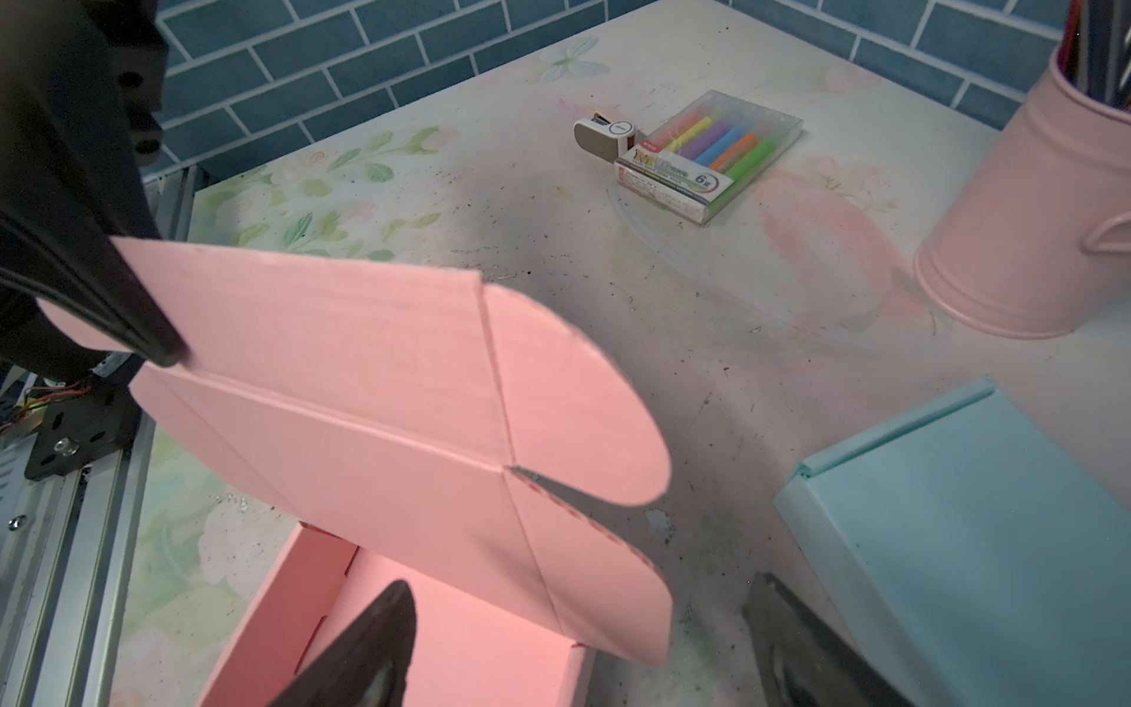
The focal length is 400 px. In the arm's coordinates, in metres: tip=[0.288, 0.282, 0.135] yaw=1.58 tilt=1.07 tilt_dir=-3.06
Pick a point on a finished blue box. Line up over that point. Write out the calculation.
Finished blue box: pixel (964, 541)
Going straight down, the gripper lands at: (575, 603)
Offset right in the image ≈ 0.147 m
Offset up in the image ≈ 0.025 m
Image right, in the arm's axes = (cos(yaw), sin(yaw)) = (cos(1.58), sin(1.58)) = (-0.009, 1.000)
Image up, in the arm's axes = (-sin(yaw), cos(yaw)) = (-1.000, -0.009)
Move = offset right * image right + offset up * image up = 0.147 * (-0.009, 1.000) + 0.025 * (-1.000, -0.009) = (-0.026, 0.147) m
Target = tip + move = (0.288, 0.282) + (-0.026, 0.147) = (0.262, 0.429) m
Length of the move = sqrt((-0.026)^2 + 0.147^2) = 0.149 m
Lined up before moving (within 0.02 m)? 0.149 >= 0.02, so no
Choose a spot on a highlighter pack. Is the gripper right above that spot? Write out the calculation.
Highlighter pack: pixel (713, 148)
Going straight down, the gripper lands at: (575, 603)
Offset right in the image ≈ 0.114 m
Offset up in the image ≈ 0.341 m
Image right, in the arm's axes = (cos(yaw), sin(yaw)) = (cos(1.58), sin(1.58)) = (-0.009, 1.000)
Image up, in the arm's axes = (-sin(yaw), cos(yaw)) = (-1.000, -0.009)
Move = offset right * image right + offset up * image up = 0.114 * (-0.009, 1.000) + 0.341 * (-1.000, -0.009) = (-0.342, 0.111) m
Target = tip + move = (0.288, 0.282) + (-0.342, 0.111) = (-0.054, 0.393) m
Length of the move = sqrt((-0.342)^2 + 0.111^2) = 0.360 m
Lined up (within 0.02 m)? 0.360 >= 0.02, so no
